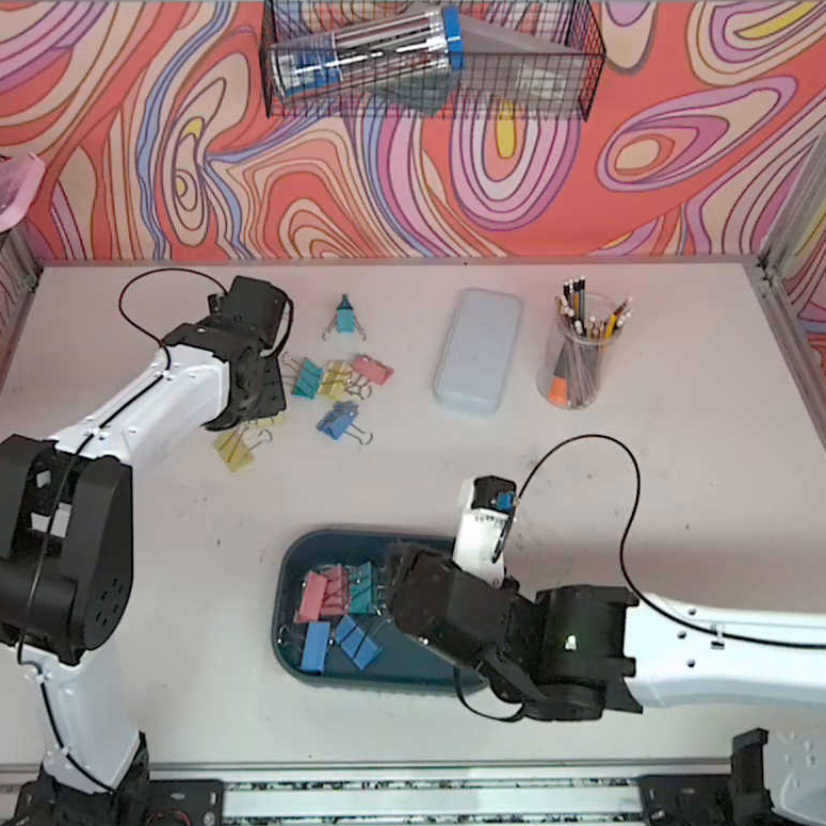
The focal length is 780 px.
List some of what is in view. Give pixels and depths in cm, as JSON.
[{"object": "pink binder clip", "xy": [376, 373], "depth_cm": 107.9}, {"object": "clear pen cup", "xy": [583, 328], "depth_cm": 93.3}]
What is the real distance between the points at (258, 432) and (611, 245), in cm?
64.2
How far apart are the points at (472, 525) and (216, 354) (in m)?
0.270
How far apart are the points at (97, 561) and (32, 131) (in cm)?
78.0
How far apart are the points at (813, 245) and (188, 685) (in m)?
1.061
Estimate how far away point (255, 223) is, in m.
1.209
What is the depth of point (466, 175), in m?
1.155
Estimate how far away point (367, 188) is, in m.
1.171
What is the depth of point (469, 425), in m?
1.040
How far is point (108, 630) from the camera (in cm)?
52.7
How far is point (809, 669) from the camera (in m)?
0.462
